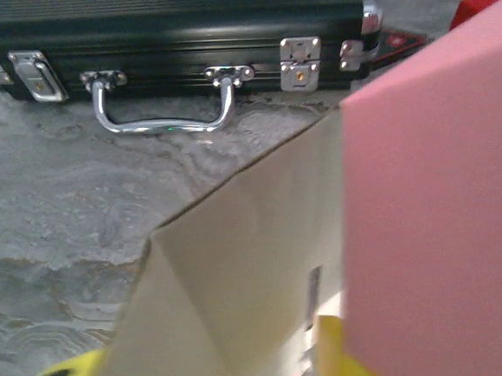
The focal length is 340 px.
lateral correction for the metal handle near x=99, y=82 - Left.
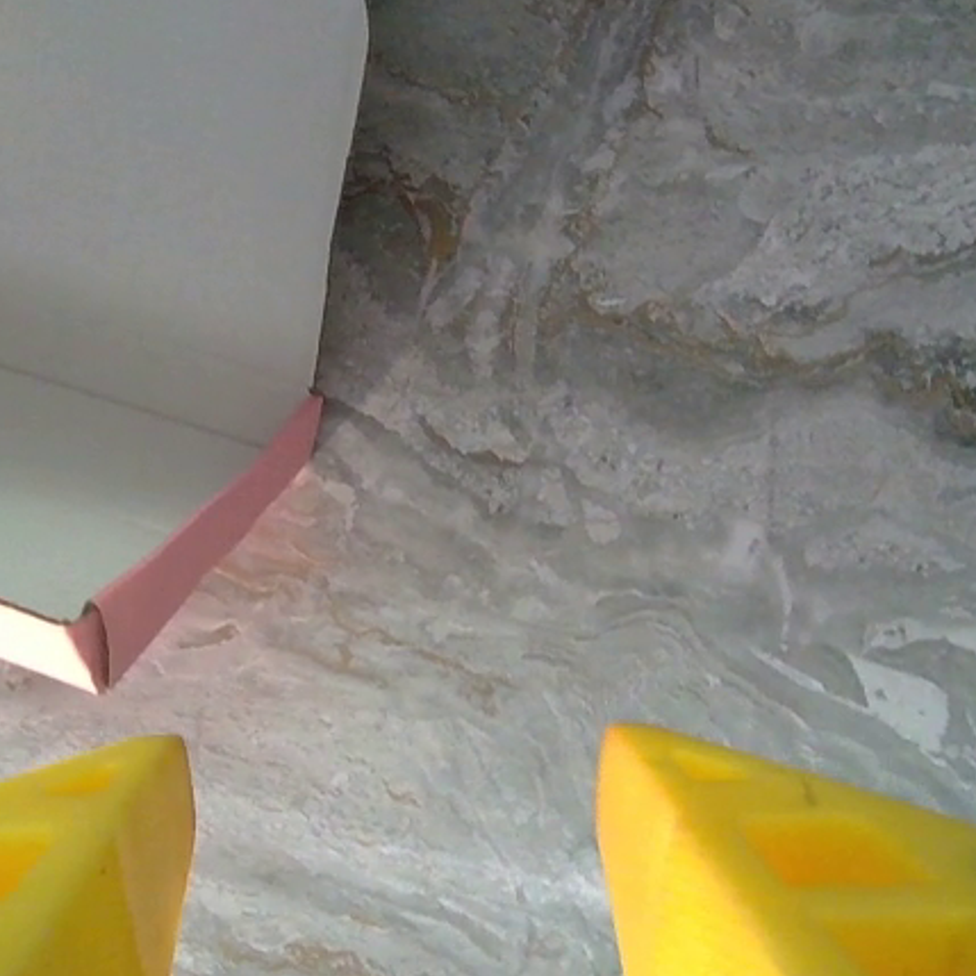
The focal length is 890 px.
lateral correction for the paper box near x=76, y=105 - Left.
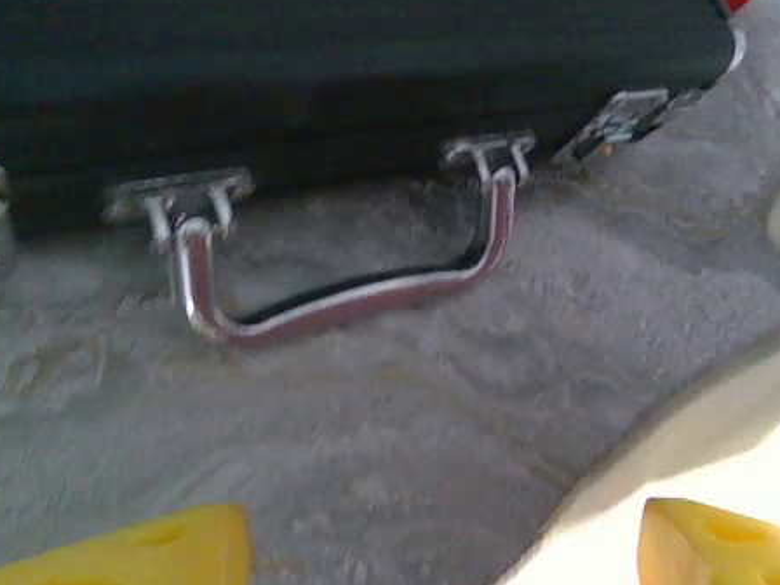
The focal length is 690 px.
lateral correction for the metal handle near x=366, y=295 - Left.
